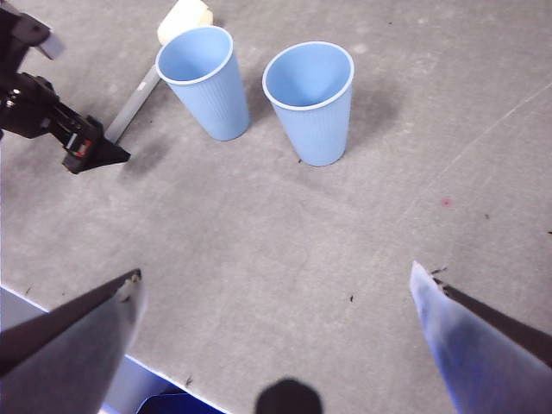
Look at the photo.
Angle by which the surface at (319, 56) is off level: 75°
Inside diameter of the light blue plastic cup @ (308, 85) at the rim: 7.5 centimeters
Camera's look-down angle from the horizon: 60°
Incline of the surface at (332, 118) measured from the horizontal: 85°
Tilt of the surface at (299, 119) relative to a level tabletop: 84°
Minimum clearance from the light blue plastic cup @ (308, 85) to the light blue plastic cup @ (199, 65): 4.1 centimeters
